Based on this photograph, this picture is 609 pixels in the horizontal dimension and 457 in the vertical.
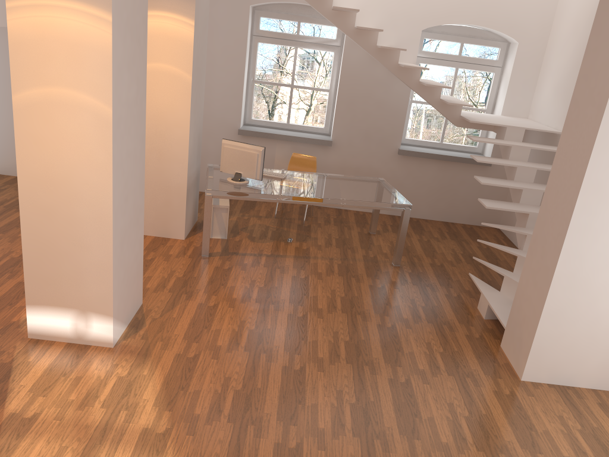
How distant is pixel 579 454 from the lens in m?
3.44

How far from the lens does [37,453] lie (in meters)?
2.91

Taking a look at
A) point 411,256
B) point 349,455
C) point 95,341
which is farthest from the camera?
point 411,256

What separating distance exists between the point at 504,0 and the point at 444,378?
519 centimetres

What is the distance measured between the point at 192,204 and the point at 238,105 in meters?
1.88

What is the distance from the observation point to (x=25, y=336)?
12.9 ft

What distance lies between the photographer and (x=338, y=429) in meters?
3.38

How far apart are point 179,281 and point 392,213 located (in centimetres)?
383

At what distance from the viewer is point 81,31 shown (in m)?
3.17

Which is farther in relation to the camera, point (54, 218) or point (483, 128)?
point (483, 128)

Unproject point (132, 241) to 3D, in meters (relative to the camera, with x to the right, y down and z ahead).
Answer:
(-1.33, 0.10, 4.07)

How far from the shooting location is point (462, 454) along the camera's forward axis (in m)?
3.31

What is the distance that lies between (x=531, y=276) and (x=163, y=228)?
386 centimetres

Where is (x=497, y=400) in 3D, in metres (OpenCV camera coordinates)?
(1.42, 1.27, 3.88)

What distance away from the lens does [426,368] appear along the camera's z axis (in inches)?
164

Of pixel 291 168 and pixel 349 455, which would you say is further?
pixel 291 168

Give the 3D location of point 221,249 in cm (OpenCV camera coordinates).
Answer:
(-92, 24, 588)

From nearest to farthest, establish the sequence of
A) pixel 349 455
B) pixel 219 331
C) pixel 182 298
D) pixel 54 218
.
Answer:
pixel 349 455 < pixel 54 218 < pixel 219 331 < pixel 182 298

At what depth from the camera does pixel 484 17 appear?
692cm

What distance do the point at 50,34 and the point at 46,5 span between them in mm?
162

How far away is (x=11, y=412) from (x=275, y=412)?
1.61m

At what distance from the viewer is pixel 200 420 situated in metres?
3.31

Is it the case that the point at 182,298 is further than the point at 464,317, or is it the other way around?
the point at 464,317
